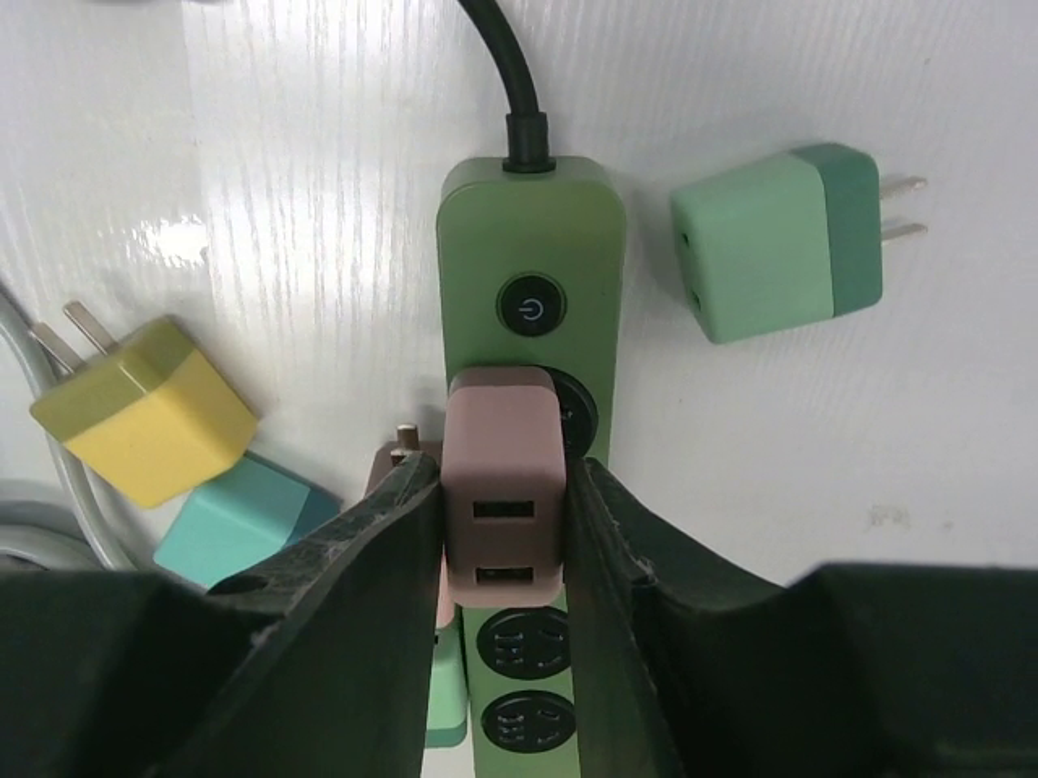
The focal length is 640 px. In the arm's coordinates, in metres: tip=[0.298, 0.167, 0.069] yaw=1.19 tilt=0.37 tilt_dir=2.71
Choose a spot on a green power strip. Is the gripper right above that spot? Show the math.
Green power strip: pixel (531, 243)
Spot straight below the gripper: (504, 463)
Gap right in the image ≈ 0.007 m
Gap up in the image ≈ 0.045 m
Image right, in the arm's axes = (cos(yaw), sin(yaw)) = (cos(1.19), sin(1.19)) = (0.372, 0.928)
Image up, in the arm's axes = (-sin(yaw), cos(yaw)) = (-0.928, 0.372)
Move = gap right × image right + gap up × image up = 0.007 × (0.372, 0.928) + 0.045 × (-0.928, 0.372) = (-0.039, 0.023) m
New position = tip + move = (0.298, 0.167) + (-0.039, 0.023) = (0.259, 0.190) m
Distance to move = √((-0.039)² + 0.023²) = 0.045 m
Lined up (within 0.02 m)? 0.045 ≥ 0.02, so no
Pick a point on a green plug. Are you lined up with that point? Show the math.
Green plug: pixel (780, 235)
Spot straight below the gripper: (504, 463)
Gap right in the image ≈ 0.068 m
Gap up in the image ≈ 0.046 m
Image right, in the arm's axes = (cos(yaw), sin(yaw)) = (cos(1.19), sin(1.19)) = (0.372, 0.928)
Image up, in the arm's axes = (-sin(yaw), cos(yaw)) = (-0.928, 0.372)
Move = gap right × image right + gap up × image up = 0.068 × (0.372, 0.928) + 0.046 × (-0.928, 0.372) = (-0.017, 0.080) m
New position = tip + move = (0.298, 0.167) + (-0.017, 0.080) = (0.281, 0.247) m
Distance to move = √((-0.017)² + 0.080²) = 0.082 m
Lined up (within 0.02 m)? 0.082 ≥ 0.02, so no
